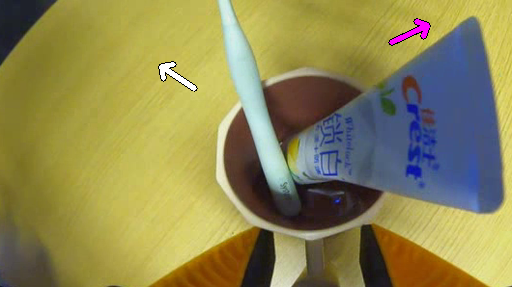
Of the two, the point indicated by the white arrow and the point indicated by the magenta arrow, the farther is the point indicated by the white arrow.
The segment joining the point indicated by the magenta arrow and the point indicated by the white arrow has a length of 0.252 metres.
